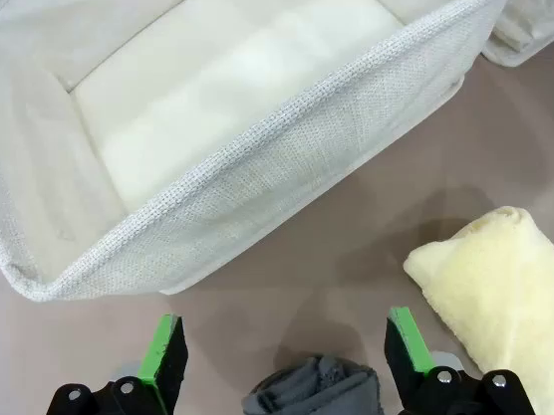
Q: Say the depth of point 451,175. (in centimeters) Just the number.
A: 23
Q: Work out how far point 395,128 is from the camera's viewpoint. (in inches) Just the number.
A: 8
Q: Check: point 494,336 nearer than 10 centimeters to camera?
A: no
